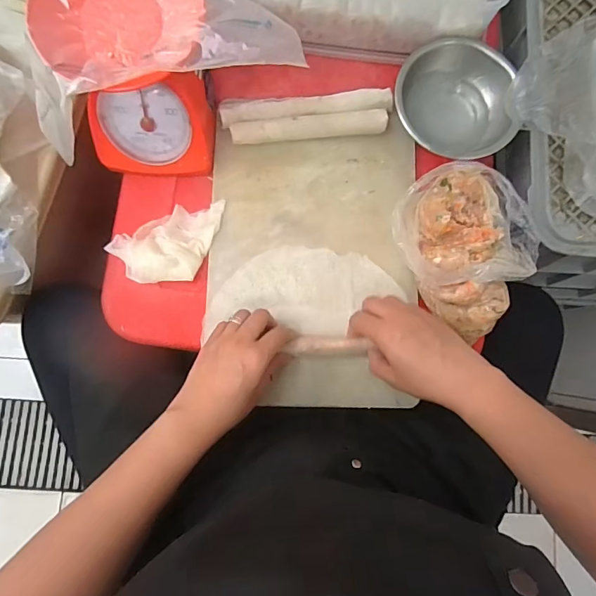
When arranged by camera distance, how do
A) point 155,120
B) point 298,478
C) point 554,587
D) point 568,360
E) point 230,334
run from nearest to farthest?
point 554,587
point 298,478
point 230,334
point 155,120
point 568,360

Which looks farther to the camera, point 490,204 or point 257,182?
point 257,182

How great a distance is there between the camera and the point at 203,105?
0.496m

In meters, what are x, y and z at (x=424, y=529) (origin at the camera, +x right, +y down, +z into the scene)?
(0.074, 0.135, 0.239)

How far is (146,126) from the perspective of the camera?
49.0 centimetres

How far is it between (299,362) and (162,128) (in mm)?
328

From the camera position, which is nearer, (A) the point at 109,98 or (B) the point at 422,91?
(A) the point at 109,98

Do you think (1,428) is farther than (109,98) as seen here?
Yes

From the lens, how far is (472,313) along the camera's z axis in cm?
46.0

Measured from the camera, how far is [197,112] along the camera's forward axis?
1.594 ft

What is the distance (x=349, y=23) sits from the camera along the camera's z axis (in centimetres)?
51.7

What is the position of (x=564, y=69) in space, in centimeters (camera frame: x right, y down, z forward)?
(28.5, -24.4, 43.8)

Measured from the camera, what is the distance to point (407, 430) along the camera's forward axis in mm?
493

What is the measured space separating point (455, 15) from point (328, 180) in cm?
25.4

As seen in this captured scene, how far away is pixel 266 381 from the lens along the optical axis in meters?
0.452

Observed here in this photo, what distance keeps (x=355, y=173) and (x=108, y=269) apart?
0.337 meters

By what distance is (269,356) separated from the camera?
0.420m

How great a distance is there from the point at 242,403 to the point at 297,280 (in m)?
0.173

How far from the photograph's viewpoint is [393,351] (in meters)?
0.410

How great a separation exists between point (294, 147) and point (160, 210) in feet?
0.634

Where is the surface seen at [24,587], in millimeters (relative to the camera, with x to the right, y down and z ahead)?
(-205, 216, 307)

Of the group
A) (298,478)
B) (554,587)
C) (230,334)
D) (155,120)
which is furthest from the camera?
(155,120)

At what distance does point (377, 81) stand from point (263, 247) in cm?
28.2
